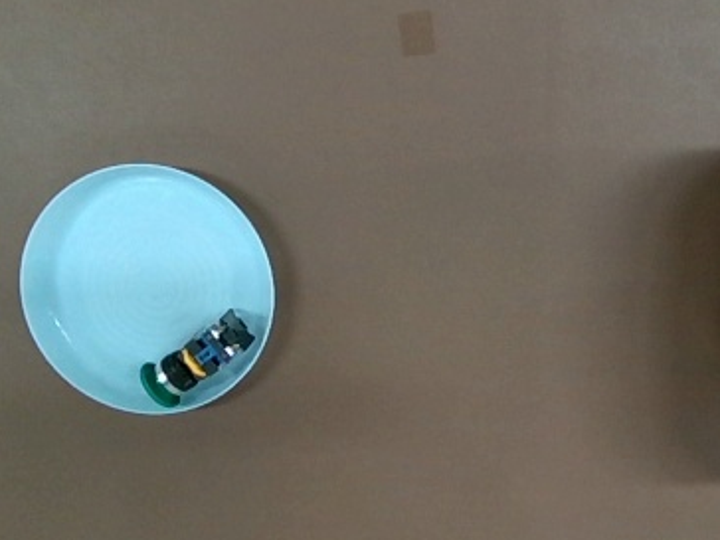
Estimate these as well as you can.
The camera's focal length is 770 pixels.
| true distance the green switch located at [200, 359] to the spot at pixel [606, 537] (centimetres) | 33.9 |
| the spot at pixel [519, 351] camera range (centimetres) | 56.7 |
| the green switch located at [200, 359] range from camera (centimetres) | 55.7 |
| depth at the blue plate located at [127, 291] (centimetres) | 59.3 |
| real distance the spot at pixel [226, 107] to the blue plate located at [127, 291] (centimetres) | 15.6 |
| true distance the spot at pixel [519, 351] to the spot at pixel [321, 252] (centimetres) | 16.5 |
